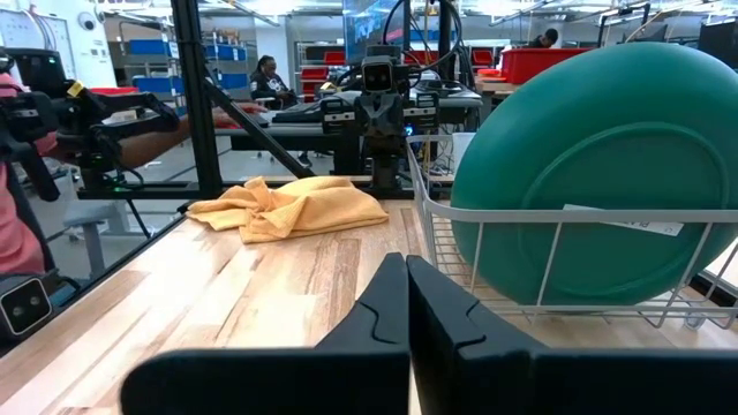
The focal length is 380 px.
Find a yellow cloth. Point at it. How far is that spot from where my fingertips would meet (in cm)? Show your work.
Where the fingertips would meet: pixel (413, 272), depth ≈ 10.9 cm
Yellow cloth: pixel (316, 205), depth ≈ 60.4 cm
Forward = object depth - fingertip depth = 60.4 - 10.9 = 49.5 cm
Right of the fingertips ≈ -10.8 cm
Down from the fingertips ≈ -2.3 cm
Straight-line distance = sqrt(forward^2 + right^2 + down^2) = sqrt(49.5^2 + (-10.8)^2 + (-2.3)^2) = 50.7 cm
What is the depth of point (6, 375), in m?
0.322
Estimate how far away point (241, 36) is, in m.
3.962
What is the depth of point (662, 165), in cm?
27.8
